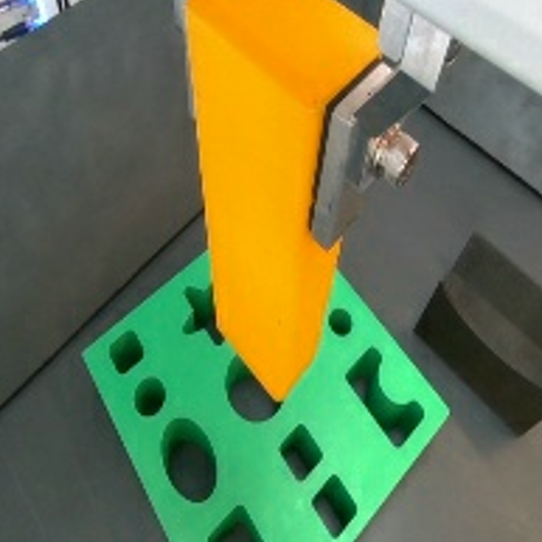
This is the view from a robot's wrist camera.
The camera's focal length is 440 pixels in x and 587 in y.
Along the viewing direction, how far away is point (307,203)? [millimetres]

about 135 millimeters

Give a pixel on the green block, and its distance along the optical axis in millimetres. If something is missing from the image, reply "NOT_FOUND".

(256,459), 355 millimeters

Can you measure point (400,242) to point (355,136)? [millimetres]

about 428 millimeters

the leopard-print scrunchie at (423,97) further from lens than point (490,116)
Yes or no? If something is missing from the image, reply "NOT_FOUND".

NOT_FOUND

